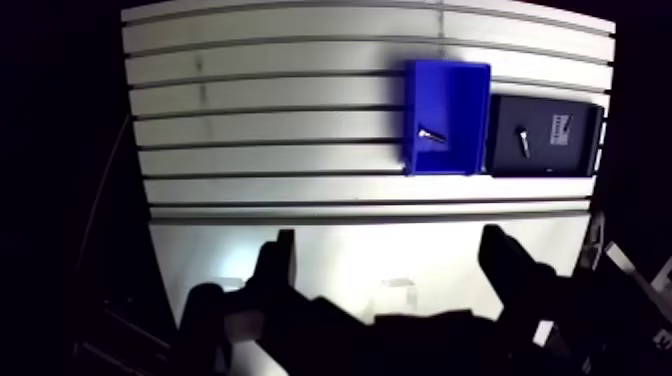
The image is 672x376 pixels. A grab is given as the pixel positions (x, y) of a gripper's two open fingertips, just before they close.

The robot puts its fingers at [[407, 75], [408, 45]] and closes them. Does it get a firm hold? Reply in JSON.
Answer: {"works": false, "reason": "finger_hits_object"}

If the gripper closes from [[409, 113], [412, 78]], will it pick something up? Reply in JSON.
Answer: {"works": false, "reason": "too_narrow"}

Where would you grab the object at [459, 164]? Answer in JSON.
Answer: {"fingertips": [[395, 111], [426, 111]]}

